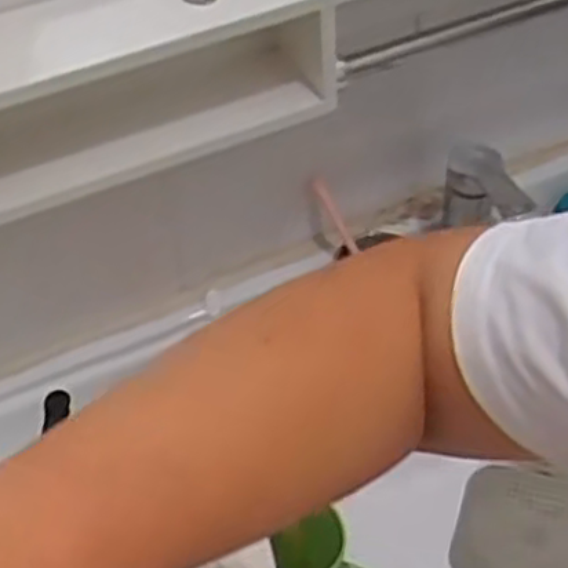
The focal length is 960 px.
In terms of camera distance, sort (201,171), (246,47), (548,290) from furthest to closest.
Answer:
1. (201,171)
2. (246,47)
3. (548,290)

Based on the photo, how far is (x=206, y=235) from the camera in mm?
851

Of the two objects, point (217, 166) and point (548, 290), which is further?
point (217, 166)

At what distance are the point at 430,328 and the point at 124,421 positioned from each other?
13.1 centimetres

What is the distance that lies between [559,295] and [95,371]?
0.601 metres

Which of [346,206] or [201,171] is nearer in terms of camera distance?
[201,171]

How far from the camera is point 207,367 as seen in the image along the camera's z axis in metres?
0.342

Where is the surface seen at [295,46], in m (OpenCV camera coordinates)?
(0.009, -0.176, 0.703)

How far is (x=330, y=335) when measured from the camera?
1.182ft

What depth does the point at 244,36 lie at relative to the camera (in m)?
0.646

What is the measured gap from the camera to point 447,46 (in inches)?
28.90

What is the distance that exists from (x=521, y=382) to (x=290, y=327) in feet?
0.282

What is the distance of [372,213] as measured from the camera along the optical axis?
3.130 feet

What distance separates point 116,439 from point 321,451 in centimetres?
8.4

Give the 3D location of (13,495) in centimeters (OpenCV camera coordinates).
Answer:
(-8.2, 6.4, 29.1)

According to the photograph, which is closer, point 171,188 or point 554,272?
point 554,272

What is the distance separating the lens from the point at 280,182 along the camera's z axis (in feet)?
2.725

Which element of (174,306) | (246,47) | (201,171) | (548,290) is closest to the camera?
(548,290)

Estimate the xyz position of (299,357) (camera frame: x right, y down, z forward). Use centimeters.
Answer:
(0.6, 2.7, 35.0)

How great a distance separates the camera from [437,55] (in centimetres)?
74.1

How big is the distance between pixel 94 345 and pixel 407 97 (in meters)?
0.353

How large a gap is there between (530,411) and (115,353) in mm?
580

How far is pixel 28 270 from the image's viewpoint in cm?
80.6
